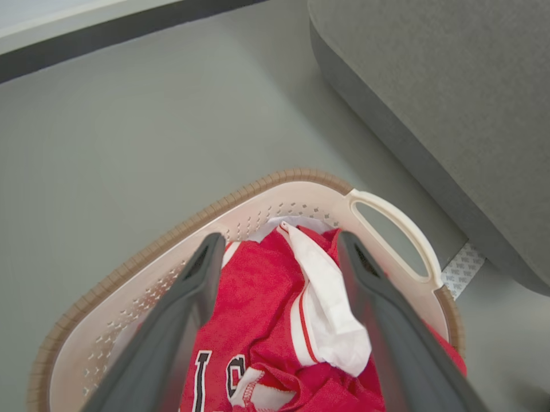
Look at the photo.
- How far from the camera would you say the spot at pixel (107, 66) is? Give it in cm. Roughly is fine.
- 45cm.
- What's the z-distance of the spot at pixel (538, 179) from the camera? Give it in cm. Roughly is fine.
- 27cm.
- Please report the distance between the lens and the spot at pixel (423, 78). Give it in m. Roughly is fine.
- 0.32m.
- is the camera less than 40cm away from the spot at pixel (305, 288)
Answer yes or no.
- Yes.
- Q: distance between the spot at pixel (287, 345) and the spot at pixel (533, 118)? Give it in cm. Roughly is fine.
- 30cm.
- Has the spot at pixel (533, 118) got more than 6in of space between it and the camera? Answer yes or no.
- Yes.
